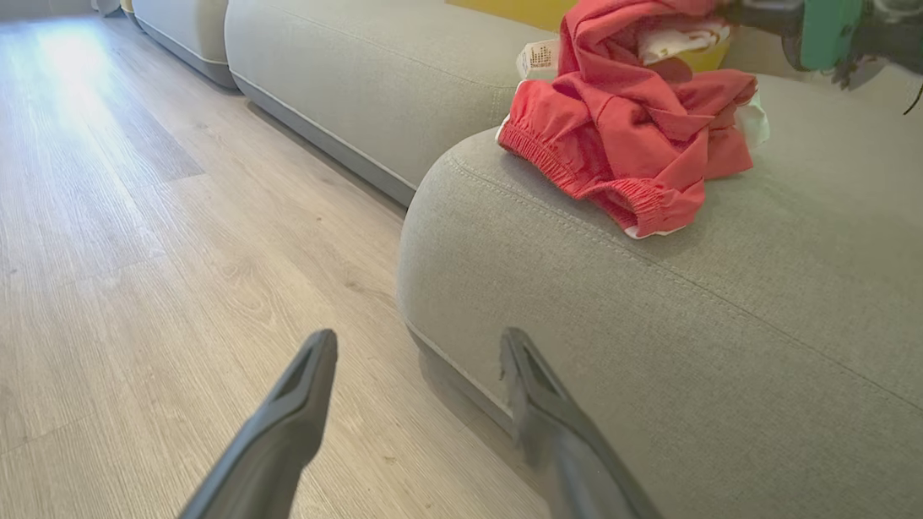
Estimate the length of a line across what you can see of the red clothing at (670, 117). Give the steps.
Real span ≈ 20.0 cm
Edges: (560, 45), (749, 168)
Span in the image = √((749 − 560)² + (168 − 45)²) = 225 px
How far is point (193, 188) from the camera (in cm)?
98.0
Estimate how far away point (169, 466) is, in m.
0.49
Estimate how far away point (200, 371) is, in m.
0.60
